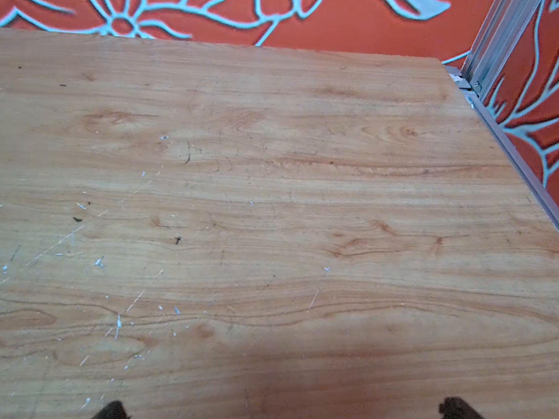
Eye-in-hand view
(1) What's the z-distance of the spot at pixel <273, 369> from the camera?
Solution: about 16.7 centimetres
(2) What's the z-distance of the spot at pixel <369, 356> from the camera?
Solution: about 17.5 centimetres
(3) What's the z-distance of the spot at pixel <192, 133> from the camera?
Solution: about 28.8 centimetres
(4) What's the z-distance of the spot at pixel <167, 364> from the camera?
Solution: about 16.5 centimetres
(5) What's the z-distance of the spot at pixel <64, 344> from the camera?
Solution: about 16.7 centimetres
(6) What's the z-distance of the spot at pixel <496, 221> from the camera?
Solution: about 24.9 centimetres
